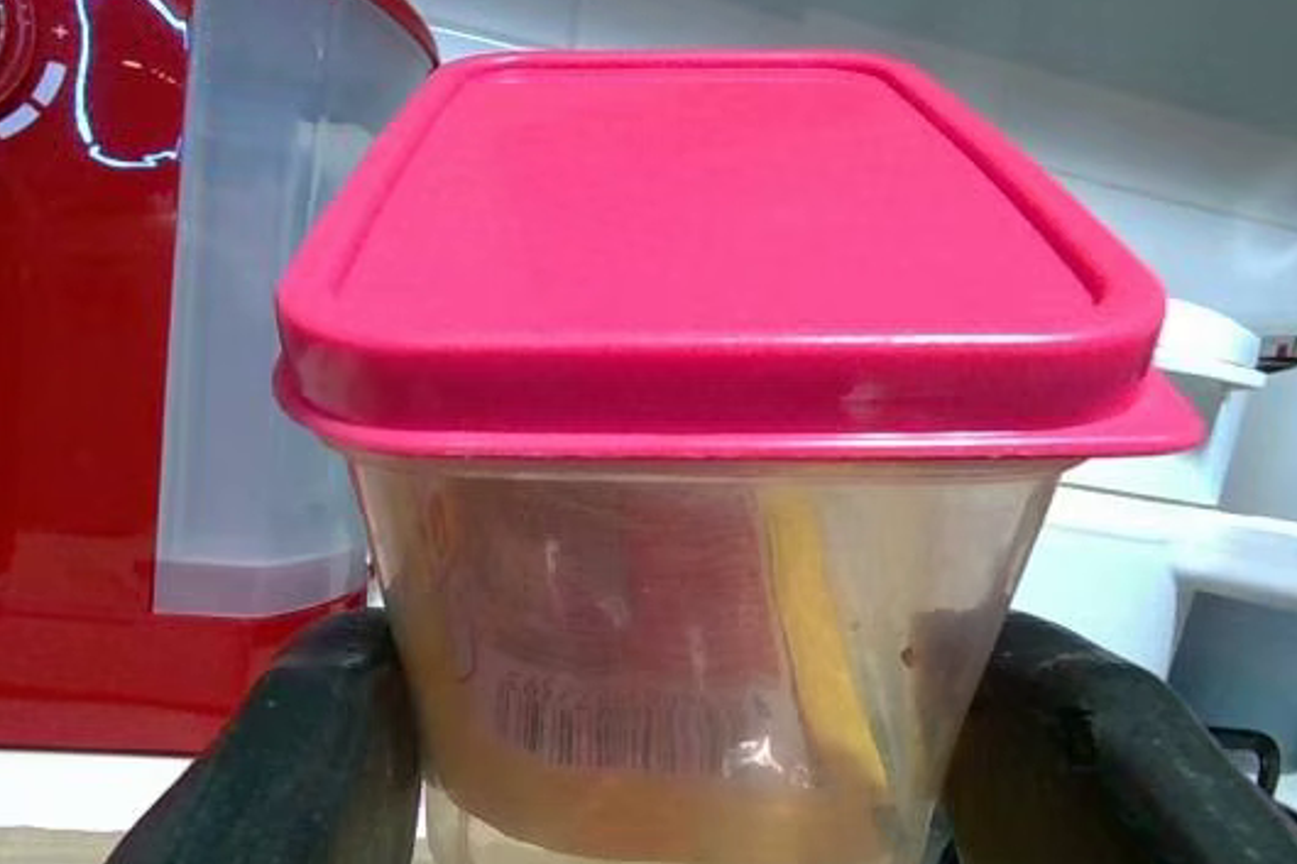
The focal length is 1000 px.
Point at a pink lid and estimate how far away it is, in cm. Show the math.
Position in the image: (664, 253)
Endpoints: (297, 255), (1131, 255)
Size in the image = 1131 − 297 = 834 px
Actual size ≈ 6.1 cm
Depth = focal length × actual size / size in the image = 1000 × 6.1 / 834 = 7.3 cm
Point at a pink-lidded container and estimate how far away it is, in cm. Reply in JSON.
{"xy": [708, 363], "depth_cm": 6.1}
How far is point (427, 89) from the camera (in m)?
0.113
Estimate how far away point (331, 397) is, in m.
0.065
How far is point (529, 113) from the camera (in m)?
0.108
